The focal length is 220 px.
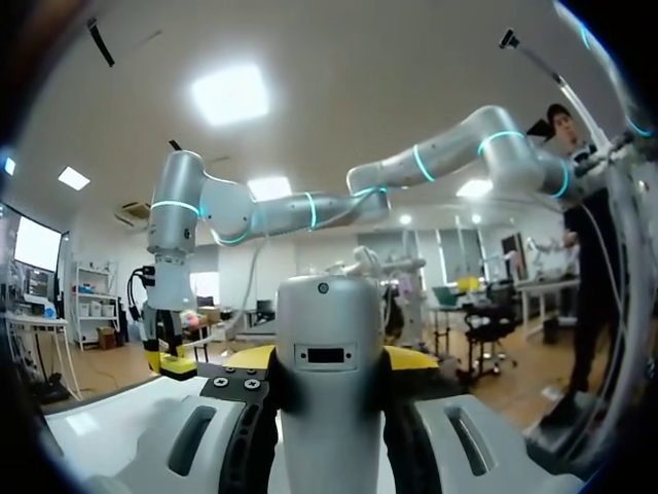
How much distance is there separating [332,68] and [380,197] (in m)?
1.617

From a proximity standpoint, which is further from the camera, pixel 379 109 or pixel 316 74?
pixel 379 109

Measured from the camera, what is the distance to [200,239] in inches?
174.58

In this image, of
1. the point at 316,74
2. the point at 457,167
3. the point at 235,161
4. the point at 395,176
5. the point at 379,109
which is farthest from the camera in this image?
the point at 235,161

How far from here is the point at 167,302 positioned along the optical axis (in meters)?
0.264

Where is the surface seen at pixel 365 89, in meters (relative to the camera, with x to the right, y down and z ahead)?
(0.289, -1.526, 1.569)

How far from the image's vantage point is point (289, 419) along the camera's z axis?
7.5cm

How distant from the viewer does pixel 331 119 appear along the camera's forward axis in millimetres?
1964

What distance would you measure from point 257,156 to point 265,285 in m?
2.970

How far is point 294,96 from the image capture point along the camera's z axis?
159.7cm

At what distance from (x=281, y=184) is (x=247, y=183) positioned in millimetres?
518

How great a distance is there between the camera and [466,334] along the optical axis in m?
1.854

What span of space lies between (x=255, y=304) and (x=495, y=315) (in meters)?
4.377

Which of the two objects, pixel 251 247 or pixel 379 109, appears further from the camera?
pixel 251 247

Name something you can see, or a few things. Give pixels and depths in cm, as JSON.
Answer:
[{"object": "probe", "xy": [329, 340], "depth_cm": 8.0}]

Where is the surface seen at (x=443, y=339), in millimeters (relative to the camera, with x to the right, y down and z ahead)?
(1426, 1099, 2433)

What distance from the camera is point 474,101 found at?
4.946ft

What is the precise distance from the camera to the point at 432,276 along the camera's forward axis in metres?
4.853
